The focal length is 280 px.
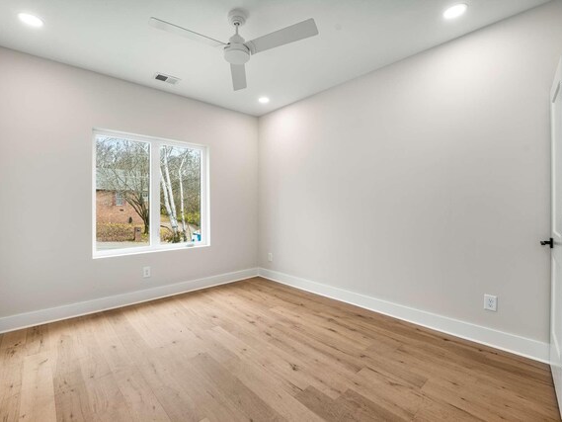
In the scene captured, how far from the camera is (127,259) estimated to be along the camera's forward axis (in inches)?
128

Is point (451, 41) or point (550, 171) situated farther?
point (451, 41)

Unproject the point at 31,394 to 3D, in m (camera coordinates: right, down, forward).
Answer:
(-1.59, 1.17, 1.67)

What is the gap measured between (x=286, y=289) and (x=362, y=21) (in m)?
3.19

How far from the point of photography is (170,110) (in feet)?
11.8

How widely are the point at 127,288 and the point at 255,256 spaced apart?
6.52 feet

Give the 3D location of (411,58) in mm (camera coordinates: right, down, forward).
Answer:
(1311, -1538, 2869)

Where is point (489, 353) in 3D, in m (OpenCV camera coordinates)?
(1.66, 1.14, 2.30)

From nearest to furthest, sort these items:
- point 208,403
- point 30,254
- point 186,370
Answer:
point 208,403 < point 186,370 < point 30,254

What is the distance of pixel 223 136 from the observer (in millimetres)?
4204

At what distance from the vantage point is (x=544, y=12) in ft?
7.14

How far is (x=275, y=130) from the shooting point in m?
4.36

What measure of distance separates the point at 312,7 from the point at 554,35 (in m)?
1.79

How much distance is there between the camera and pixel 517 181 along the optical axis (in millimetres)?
2302

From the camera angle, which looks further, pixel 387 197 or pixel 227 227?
pixel 227 227

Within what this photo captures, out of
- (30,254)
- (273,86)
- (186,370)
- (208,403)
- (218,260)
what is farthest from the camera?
(218,260)

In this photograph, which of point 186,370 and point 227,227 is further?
point 227,227

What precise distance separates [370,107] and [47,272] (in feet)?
12.7

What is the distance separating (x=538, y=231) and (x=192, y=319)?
3128 mm

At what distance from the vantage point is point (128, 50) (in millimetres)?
2600

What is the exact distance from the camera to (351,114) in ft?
11.1

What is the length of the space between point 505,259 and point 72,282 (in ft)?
13.5

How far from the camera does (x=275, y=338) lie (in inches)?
98.0
